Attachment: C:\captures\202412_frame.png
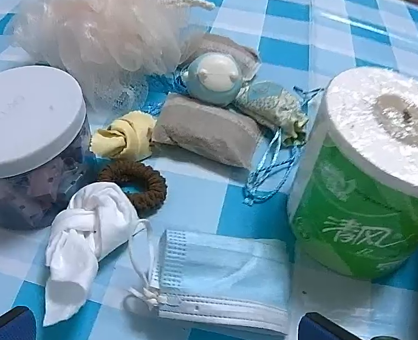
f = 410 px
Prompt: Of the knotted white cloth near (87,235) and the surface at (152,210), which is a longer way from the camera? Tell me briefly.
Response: The surface at (152,210) sits farther back.

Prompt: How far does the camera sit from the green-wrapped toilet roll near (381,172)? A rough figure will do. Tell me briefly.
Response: 189mm.

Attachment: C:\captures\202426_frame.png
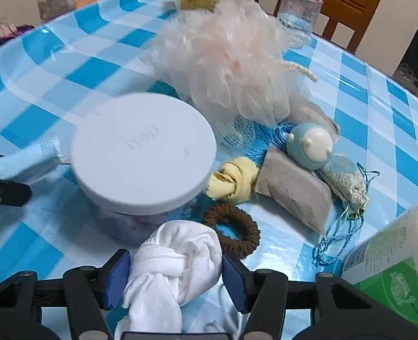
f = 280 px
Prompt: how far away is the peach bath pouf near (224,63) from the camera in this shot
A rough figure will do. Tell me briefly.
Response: I'd estimate 231mm.

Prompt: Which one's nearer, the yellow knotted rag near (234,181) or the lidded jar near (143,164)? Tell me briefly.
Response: The lidded jar is closer.

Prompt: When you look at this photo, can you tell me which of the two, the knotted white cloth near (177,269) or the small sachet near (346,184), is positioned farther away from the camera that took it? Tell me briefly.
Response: The small sachet.

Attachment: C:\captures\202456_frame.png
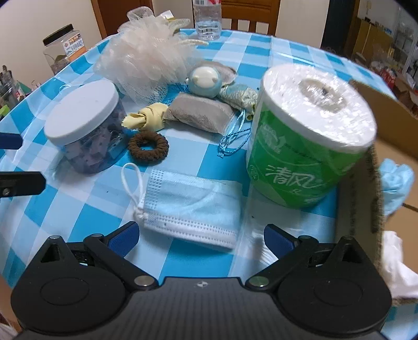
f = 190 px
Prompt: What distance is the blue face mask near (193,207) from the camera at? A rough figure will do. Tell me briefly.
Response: Looks like 150mm.

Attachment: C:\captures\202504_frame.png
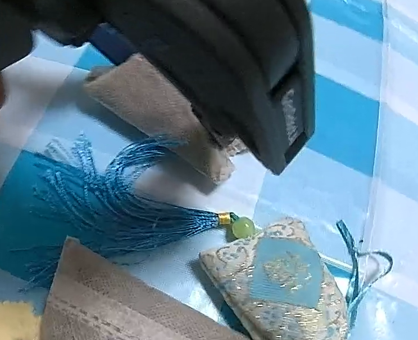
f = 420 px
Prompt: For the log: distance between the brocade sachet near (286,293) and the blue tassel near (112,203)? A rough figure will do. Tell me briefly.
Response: My estimate is 84mm.

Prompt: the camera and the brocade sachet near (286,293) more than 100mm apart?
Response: Yep.

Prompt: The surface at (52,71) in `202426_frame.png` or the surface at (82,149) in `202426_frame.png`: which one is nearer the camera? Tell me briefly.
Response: The surface at (82,149) in `202426_frame.png`.

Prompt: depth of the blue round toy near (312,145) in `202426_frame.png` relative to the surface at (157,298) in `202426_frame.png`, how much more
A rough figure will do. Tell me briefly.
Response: Estimated 136mm.

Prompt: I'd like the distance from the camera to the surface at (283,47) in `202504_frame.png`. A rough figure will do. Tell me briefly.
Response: Depth: 73mm.

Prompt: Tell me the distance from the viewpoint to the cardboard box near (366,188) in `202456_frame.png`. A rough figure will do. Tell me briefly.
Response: Estimated at 117mm.

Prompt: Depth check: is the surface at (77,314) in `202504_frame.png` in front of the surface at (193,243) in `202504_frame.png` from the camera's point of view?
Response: Yep.

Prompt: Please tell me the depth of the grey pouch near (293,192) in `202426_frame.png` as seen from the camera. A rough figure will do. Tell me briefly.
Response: 239mm or so.

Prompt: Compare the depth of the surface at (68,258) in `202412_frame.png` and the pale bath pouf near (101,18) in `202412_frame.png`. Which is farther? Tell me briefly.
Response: I'd go with the pale bath pouf near (101,18) in `202412_frame.png`.

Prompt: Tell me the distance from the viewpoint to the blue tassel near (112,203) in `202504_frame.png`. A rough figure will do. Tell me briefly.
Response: Looks like 180mm.

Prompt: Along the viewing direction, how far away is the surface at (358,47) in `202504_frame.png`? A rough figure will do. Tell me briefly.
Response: Estimated at 263mm.

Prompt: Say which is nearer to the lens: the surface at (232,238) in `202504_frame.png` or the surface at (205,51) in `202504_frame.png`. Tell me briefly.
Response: The surface at (205,51) in `202504_frame.png` sits closer.

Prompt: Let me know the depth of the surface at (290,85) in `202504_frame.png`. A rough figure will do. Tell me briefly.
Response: Roughly 86mm.

